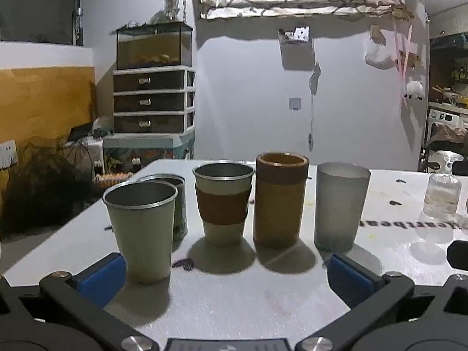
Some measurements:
Q1. For a robot that picked up the brown-sleeved cup at pixel (281, 178), which way would it carry it to reach the white cup at pixel (140, 208), left or right in the frame? Return JSON.
A1. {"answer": "left"}

Q2. Quick check: is the brown-sleeved cup at pixel (281, 178) too wide for fingers that open to 3.6 cm? Return JSON.
A2. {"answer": true}

Q3. Which direction, right or left, gets the frosted grey tumbler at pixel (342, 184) over to the white cup at pixel (140, 208)? Return JSON.
A3. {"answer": "left"}

